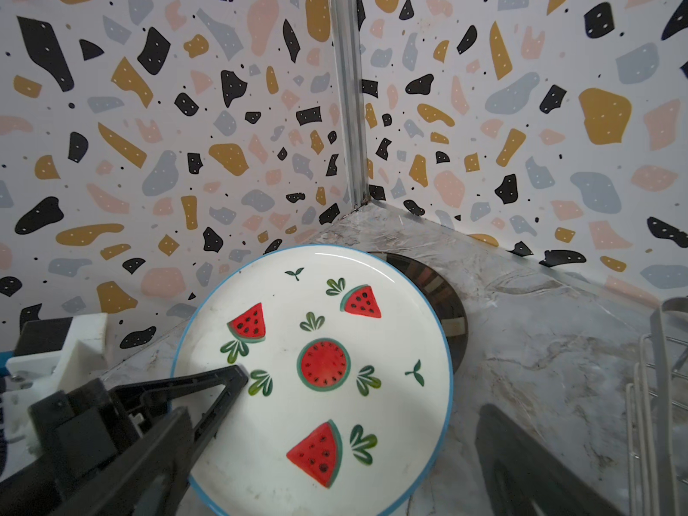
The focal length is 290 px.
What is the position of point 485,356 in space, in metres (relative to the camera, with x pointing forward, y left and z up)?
(0.329, -0.157, -0.103)

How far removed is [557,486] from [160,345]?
1.472 feet

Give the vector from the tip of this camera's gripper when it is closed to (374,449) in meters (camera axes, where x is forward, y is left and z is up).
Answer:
(0.094, -0.023, -0.066)

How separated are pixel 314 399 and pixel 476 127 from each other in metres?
0.41

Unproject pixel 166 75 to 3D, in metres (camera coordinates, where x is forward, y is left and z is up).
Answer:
(0.357, 0.226, 0.216)

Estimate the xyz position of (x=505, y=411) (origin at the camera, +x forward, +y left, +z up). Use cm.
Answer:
(28.4, -15.6, -13.8)

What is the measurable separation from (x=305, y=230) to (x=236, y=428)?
43.9cm

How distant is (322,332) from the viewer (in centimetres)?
24.4

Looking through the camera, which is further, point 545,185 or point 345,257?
point 545,185

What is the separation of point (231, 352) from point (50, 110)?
0.32m

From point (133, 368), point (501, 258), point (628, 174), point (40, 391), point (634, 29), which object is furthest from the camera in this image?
point (501, 258)

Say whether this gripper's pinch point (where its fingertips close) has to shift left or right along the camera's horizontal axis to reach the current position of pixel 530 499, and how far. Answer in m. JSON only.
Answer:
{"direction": "right", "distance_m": 0.049}

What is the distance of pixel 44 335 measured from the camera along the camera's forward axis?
184 millimetres

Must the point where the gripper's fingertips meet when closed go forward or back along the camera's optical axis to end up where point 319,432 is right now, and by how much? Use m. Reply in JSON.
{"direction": "forward", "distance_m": 0.102}

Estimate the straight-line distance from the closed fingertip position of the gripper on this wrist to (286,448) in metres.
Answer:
0.12

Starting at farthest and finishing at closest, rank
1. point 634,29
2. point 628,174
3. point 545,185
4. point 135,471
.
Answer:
1. point 545,185
2. point 628,174
3. point 634,29
4. point 135,471

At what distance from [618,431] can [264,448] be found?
12.06 inches

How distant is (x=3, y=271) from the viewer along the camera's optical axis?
31.7 cm

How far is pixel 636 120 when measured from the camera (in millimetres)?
310

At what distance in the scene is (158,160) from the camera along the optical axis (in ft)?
1.25

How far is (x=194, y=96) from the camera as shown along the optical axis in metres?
0.39

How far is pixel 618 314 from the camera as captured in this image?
1.153 ft

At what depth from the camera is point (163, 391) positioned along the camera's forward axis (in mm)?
182

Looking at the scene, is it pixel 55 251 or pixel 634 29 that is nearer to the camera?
pixel 634 29

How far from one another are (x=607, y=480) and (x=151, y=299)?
556mm

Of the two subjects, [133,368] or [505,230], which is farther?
[505,230]

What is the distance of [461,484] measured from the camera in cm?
24.5
